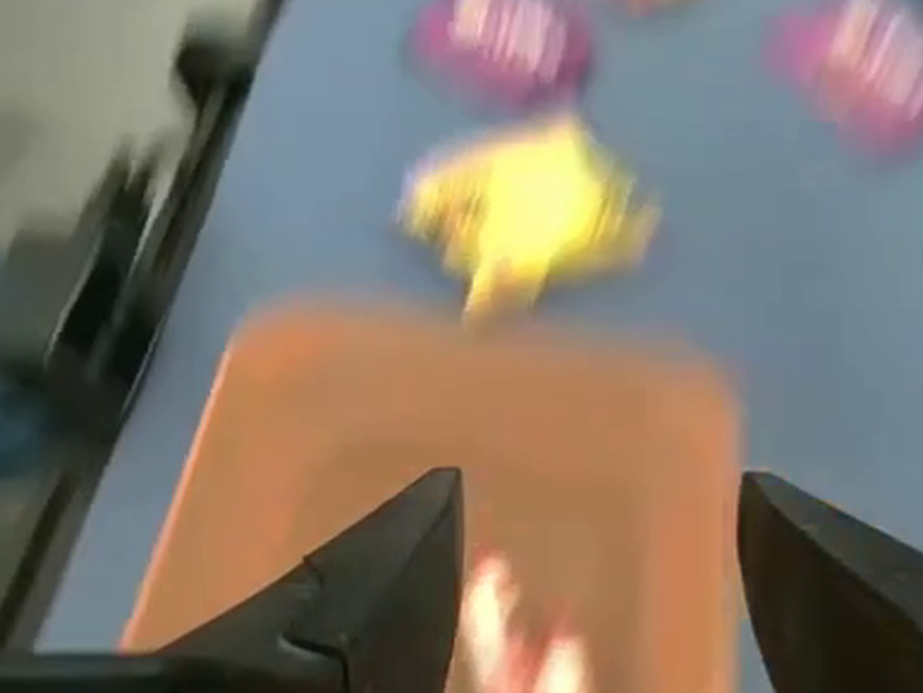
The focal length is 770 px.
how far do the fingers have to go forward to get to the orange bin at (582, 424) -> roughly 10.9 cm
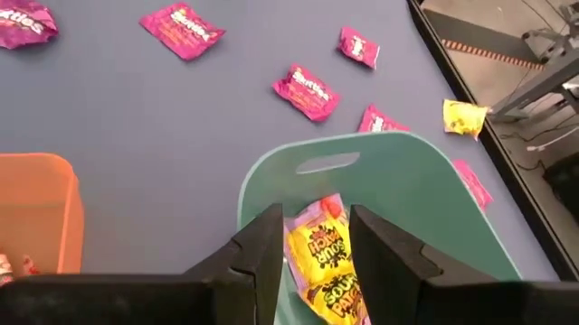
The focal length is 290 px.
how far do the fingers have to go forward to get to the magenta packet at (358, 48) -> roughly 41.7 cm
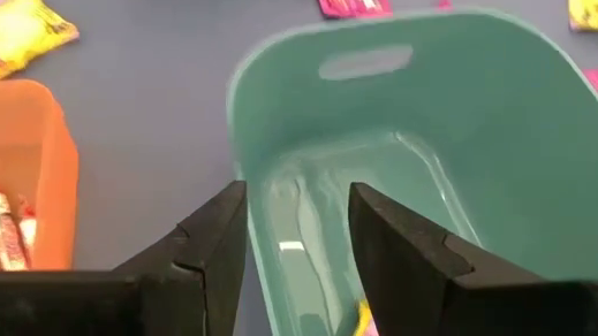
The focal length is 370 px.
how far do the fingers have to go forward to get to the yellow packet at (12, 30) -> roughly 20.2 cm
